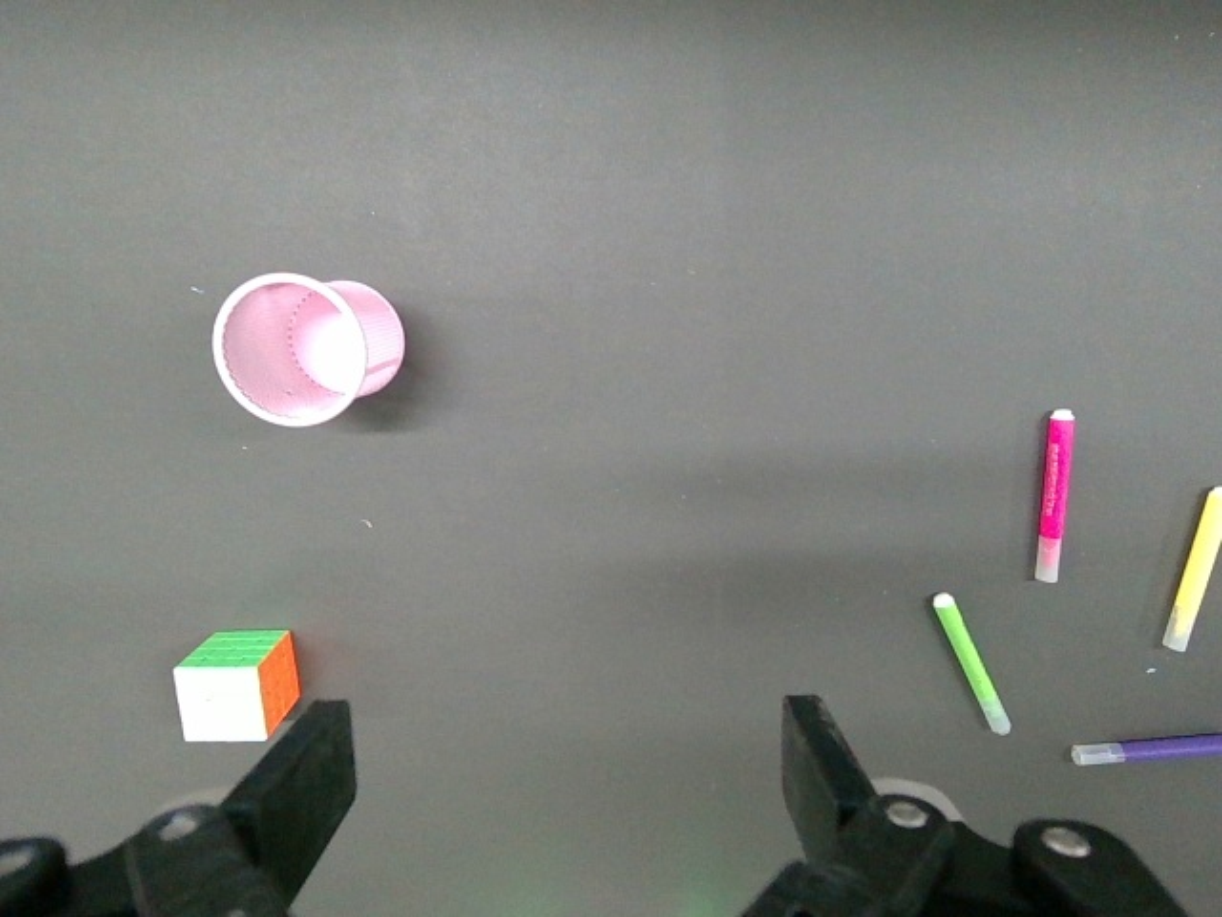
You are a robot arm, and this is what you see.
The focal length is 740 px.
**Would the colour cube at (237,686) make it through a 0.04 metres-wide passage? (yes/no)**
no

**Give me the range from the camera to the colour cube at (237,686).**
Approximately 52.9 centimetres.

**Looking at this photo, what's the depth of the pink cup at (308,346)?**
It's roughly 50.6 centimetres from the lens.

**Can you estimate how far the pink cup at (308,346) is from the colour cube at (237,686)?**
About 24.9 centimetres apart.

